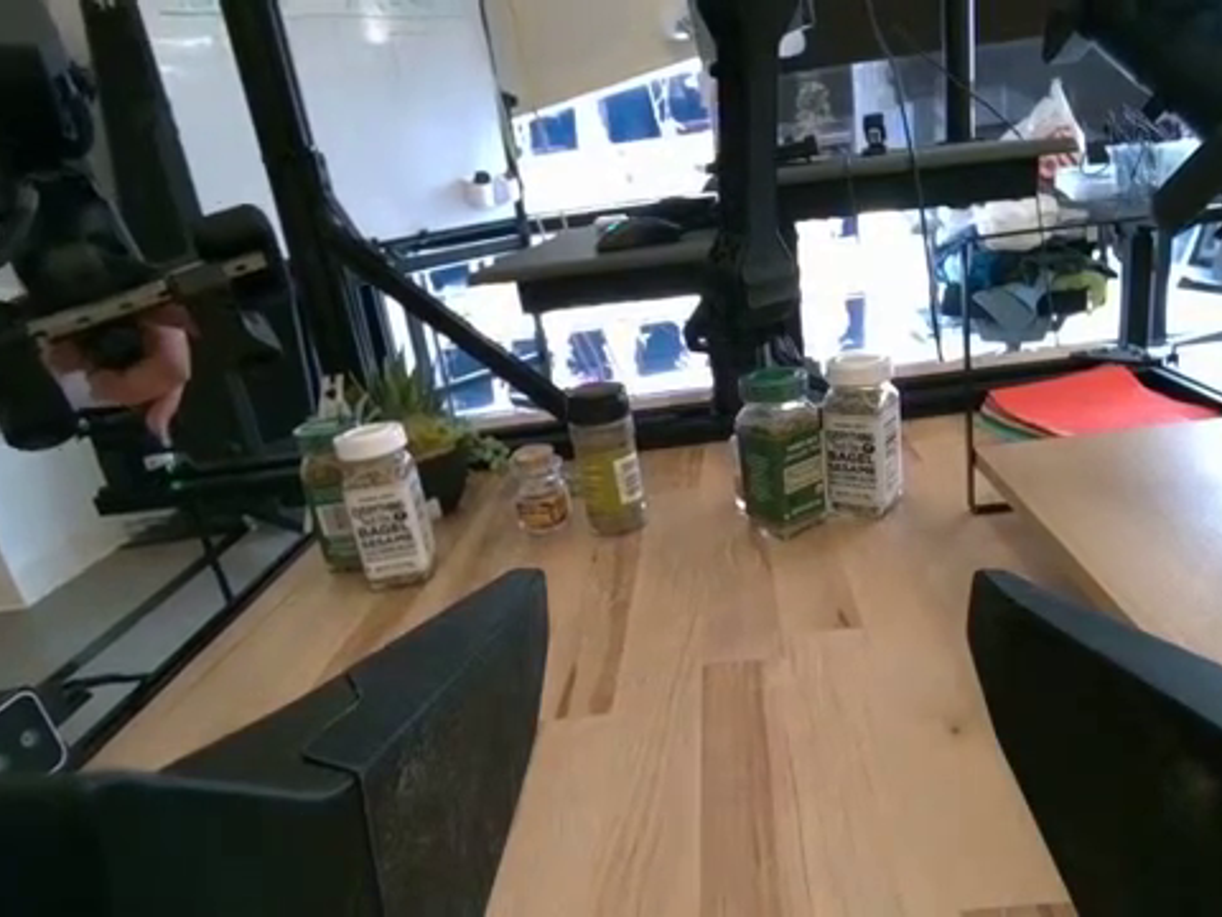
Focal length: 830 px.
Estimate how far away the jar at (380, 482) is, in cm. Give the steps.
True size ~ 11.1 cm
Opposite edges: (366, 425), (406, 583)
Apparent size = sqrt((406 - 366)**2 + (583 - 425)**2) = 163 px
Depth = focal length * true size / apparent size = 830 * 11.1 / 163 = 56.5 cm
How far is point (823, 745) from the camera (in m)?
0.361
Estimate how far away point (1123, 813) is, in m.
0.075
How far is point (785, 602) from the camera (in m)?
0.477
